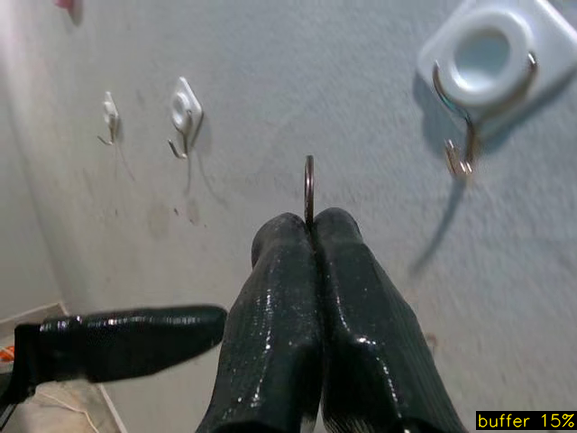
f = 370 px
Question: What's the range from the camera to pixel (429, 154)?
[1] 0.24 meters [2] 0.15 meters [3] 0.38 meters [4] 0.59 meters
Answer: [2]

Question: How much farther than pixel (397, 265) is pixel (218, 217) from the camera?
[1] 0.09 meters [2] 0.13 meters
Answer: [2]

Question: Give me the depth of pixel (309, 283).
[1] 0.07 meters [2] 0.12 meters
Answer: [1]

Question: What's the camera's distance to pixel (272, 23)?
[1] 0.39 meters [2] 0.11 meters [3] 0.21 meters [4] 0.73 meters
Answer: [3]

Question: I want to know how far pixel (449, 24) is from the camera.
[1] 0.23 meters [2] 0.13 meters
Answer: [2]

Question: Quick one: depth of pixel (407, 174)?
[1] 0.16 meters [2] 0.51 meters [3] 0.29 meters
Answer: [1]

